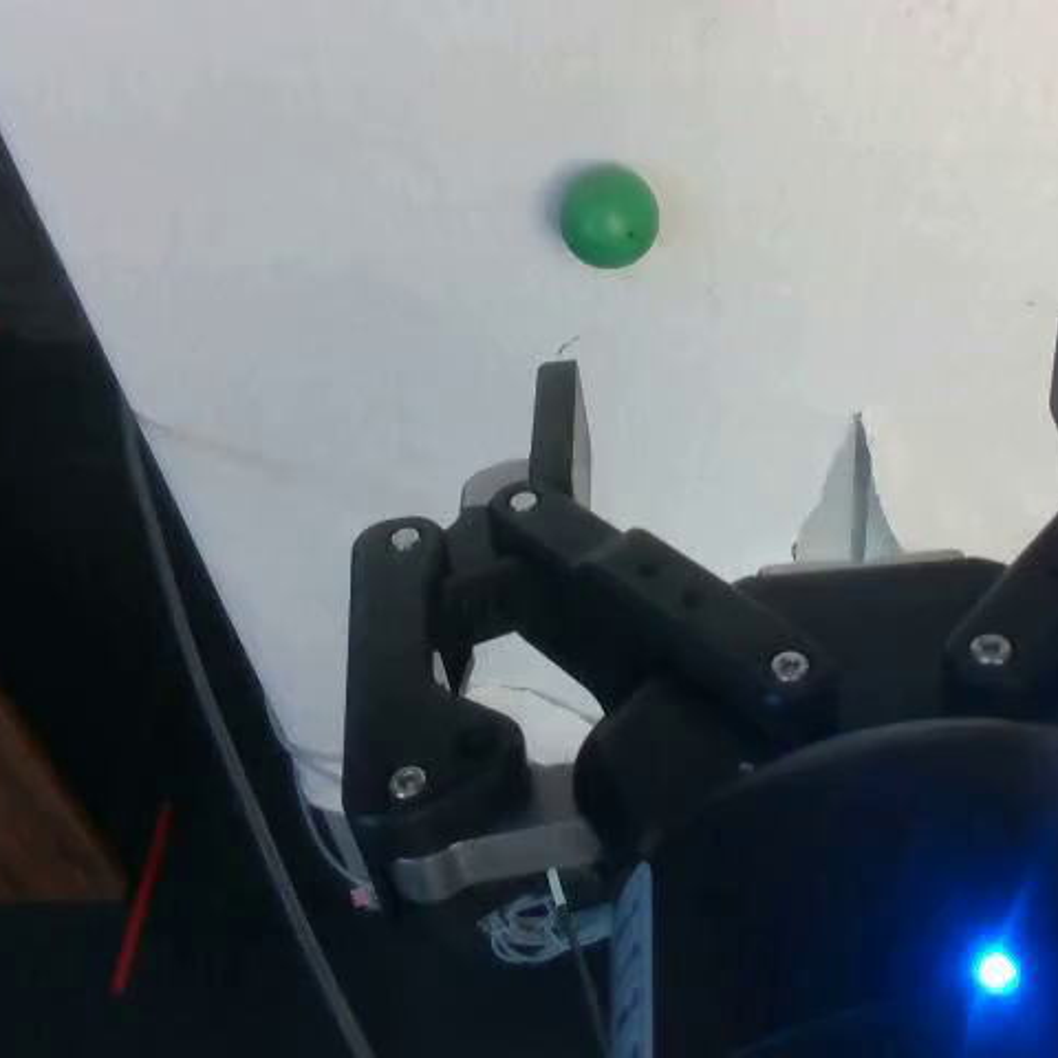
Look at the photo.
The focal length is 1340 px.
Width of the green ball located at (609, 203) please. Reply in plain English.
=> My estimate is 0.042 m.
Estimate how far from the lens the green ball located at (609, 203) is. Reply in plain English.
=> 0.571 m, roughly.
